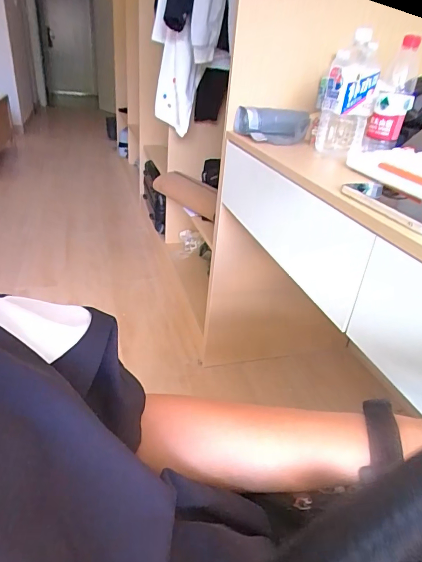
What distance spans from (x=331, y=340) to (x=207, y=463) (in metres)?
1.122

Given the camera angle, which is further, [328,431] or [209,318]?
[209,318]

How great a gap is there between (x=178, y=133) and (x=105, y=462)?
164.2 cm

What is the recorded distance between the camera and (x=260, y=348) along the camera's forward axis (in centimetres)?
139.0

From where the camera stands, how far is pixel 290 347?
53.79 inches

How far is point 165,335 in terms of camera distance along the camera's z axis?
1475mm

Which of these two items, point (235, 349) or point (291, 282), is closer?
point (291, 282)

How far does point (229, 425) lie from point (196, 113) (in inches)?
68.42

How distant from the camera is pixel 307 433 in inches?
11.14

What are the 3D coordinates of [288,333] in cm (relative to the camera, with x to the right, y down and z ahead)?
(27.3, 18.6, 135.3)

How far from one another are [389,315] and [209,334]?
954 mm

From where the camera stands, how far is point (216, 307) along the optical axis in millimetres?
1358

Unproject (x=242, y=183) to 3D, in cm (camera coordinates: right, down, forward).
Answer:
(8.6, -26.2, 103.1)

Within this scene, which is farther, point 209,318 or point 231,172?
point 209,318

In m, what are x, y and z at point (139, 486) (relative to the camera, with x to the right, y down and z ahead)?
(-0.037, 0.106, 0.198)

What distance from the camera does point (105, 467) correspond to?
0.190 metres

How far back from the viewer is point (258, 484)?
279 millimetres

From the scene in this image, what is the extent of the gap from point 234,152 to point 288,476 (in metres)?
0.830

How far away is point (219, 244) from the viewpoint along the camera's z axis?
1204 millimetres

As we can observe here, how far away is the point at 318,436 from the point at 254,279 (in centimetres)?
100.5

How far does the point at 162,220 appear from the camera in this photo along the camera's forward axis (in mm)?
2061

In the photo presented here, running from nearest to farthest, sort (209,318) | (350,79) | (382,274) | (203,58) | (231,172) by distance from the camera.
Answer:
(382,274) < (350,79) < (231,172) < (209,318) < (203,58)

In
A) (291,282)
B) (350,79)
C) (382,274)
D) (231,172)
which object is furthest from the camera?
(291,282)
